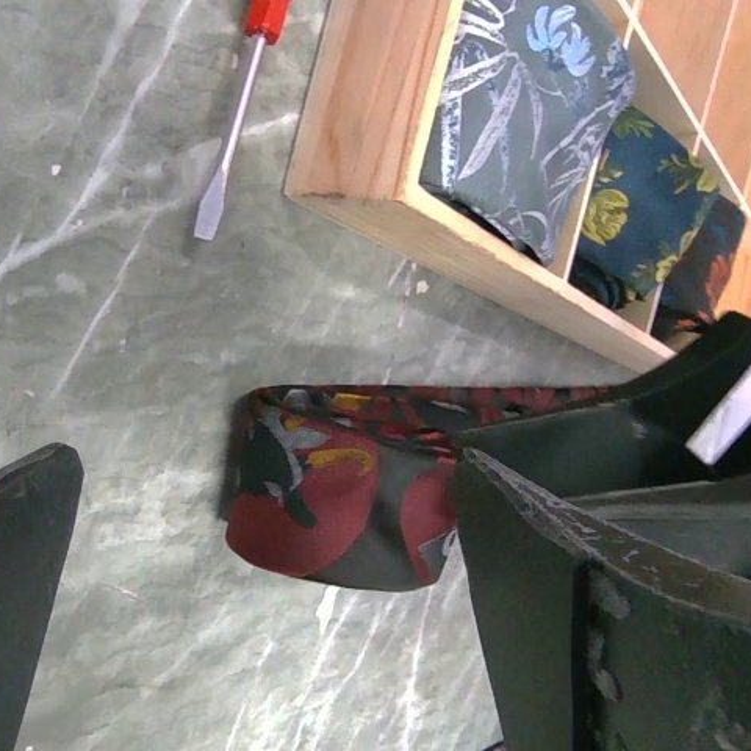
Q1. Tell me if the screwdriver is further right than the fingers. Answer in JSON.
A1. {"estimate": false}

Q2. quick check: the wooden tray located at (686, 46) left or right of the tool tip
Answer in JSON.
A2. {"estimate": "right"}

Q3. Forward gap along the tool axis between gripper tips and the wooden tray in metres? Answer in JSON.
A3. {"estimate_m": 0.276}

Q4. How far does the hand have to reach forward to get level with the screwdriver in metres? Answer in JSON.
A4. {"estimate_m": 0.076}

